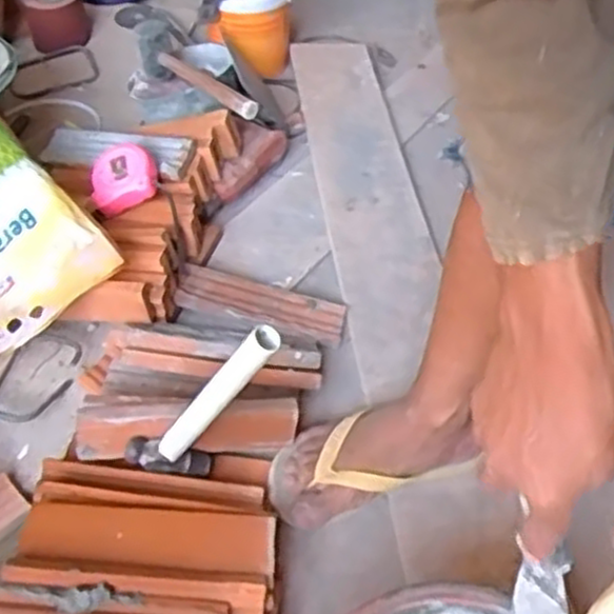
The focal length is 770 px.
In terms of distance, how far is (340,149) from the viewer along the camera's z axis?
121.4 centimetres

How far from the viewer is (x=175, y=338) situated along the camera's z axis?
2.948ft

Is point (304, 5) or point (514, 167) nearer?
point (514, 167)

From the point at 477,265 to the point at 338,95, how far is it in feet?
2.274

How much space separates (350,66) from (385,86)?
7.3 centimetres

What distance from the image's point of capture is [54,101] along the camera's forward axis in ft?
4.194

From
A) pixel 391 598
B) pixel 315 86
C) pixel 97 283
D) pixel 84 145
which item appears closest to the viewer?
pixel 391 598

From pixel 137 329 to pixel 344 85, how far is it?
2.102 feet

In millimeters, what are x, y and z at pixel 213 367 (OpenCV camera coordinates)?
(-108, 67, 888)

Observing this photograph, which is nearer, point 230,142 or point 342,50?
point 230,142

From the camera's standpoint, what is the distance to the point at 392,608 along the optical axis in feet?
2.033

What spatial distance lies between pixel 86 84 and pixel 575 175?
1127 mm

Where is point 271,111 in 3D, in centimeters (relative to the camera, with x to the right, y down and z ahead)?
(-6.0, -32.8, 126.1)

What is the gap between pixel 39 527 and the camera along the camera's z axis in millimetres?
718

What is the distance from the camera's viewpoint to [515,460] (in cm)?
43.2

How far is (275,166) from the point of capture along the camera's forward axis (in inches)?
46.65

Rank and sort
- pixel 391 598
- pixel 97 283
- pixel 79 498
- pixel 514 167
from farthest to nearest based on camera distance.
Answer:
pixel 97 283 → pixel 79 498 → pixel 391 598 → pixel 514 167

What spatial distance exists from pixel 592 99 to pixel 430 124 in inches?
36.70

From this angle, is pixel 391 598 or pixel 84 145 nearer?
pixel 391 598

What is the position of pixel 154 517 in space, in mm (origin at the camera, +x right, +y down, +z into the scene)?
(-146, 198, 747)

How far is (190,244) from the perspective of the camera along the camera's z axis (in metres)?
1.006

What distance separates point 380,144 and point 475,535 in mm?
637

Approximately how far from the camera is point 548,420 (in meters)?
0.418
